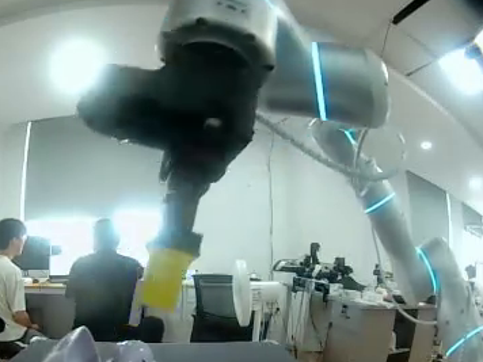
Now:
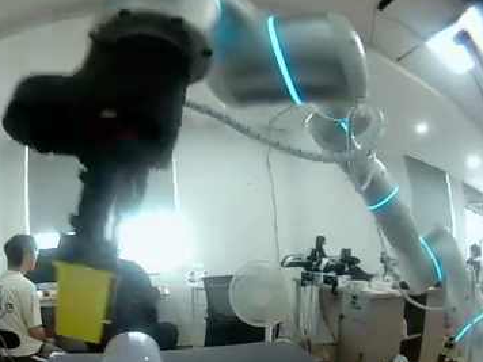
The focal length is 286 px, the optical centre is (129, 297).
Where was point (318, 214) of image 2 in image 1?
[314, 221]
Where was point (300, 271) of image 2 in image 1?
[292, 277]
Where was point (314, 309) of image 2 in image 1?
[303, 316]
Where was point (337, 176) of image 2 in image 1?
[337, 182]
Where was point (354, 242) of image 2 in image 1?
[349, 251]
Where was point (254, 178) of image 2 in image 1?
[252, 180]
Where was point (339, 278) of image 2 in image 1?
[331, 286]
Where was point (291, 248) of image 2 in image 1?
[284, 253]
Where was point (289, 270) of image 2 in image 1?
[281, 275]
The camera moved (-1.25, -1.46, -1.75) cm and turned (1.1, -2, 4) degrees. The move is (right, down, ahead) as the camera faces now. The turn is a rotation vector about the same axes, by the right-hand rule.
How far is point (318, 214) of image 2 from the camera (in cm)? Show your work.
Match in image 1: (314, 221)
Lens distortion: too large to triangulate
Depth by eye ≈ 249.3 cm
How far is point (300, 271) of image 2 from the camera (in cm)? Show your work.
Match in image 1: (292, 277)
Lens distortion: too large to triangulate
Depth by eye ≈ 224.2 cm
